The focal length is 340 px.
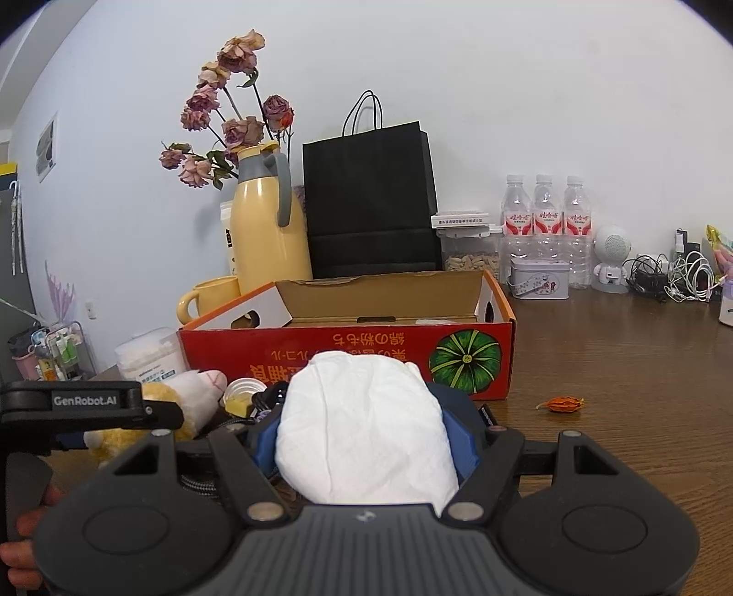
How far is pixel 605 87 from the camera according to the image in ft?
1.464

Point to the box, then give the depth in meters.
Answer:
[366, 340], 0.275 meters

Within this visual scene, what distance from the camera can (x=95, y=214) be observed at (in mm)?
1054

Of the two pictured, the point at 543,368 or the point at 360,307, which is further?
the point at 360,307

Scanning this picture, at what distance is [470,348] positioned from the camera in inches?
10.13

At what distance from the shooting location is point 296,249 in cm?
57.1

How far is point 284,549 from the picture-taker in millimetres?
45

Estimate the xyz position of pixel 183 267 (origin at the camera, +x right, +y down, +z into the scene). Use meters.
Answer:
(-0.583, -0.200, 0.960)

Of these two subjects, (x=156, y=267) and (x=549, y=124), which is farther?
(x=156, y=267)

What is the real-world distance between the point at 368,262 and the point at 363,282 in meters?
0.162

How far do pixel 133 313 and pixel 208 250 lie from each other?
550 millimetres

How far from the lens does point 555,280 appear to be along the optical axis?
1.709 ft

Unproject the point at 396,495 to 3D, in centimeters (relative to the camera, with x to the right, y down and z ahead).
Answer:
(0.9, 4.8, 9.1)

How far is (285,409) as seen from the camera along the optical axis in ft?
0.366

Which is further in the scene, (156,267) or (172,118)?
(156,267)

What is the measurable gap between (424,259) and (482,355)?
38.0 cm

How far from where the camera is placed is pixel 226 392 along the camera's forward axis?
27.4 centimetres

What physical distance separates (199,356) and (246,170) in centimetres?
36.8

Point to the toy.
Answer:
(183,399)
